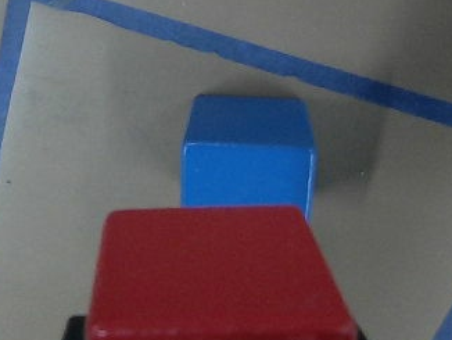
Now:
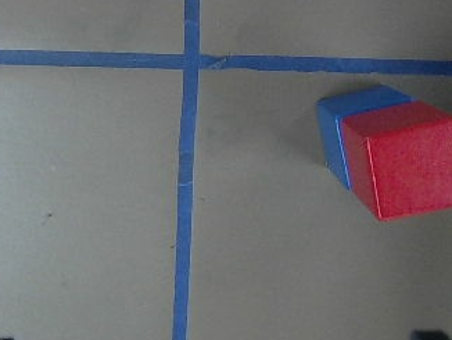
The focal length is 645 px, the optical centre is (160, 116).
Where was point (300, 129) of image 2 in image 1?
[163, 127]
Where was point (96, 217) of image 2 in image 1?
out of view
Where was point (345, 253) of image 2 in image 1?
hidden
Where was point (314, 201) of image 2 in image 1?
hidden
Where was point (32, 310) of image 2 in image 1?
out of view
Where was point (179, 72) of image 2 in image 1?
out of view
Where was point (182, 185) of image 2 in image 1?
out of view
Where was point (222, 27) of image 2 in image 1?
out of view
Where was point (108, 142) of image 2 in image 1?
out of view
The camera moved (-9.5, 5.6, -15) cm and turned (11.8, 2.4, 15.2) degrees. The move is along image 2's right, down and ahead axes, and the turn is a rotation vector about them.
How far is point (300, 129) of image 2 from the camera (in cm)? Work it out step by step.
In image 1: (163, 127)
Lens distortion: small
Corrected for the turn = (163, 127) rotated by (-11.8, -2.4, -15.2) degrees = (157, 263)
Disparity in x = 157 - 300 = -143 px
Pixels from centre = 157 - 160 = -3 px
Depth = (focal length * move right - pixels from centre * move ahead) / disparity = (645 * (-9.5) - (-3) * (-15)) / (-143) = (-6127.5 - 45) / (-143) = -6172.5 / (-143) = 43.2 cm
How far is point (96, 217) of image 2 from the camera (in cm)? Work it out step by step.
In image 1: out of view, so can't triangulate
Depth ~ 44.5 cm
